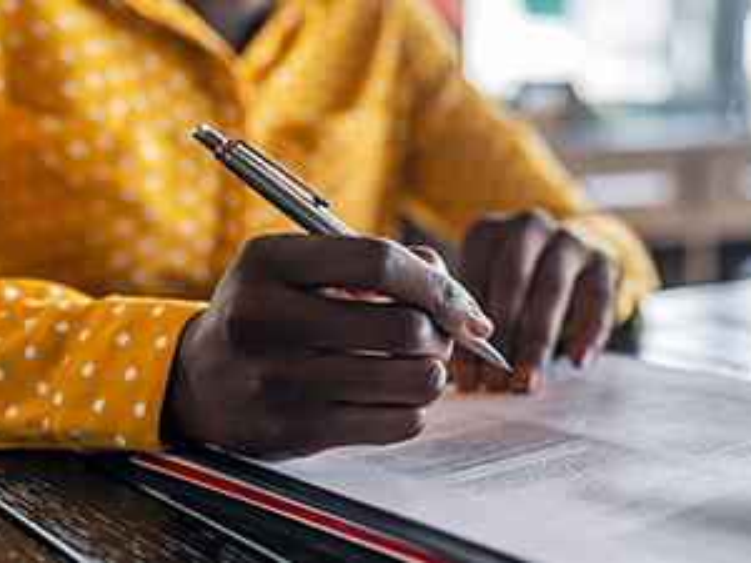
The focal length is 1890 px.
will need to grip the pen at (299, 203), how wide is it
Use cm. about 1.2 cm
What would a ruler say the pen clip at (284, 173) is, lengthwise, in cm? about 4.1 cm
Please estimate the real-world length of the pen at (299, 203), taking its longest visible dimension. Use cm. about 13.5 cm
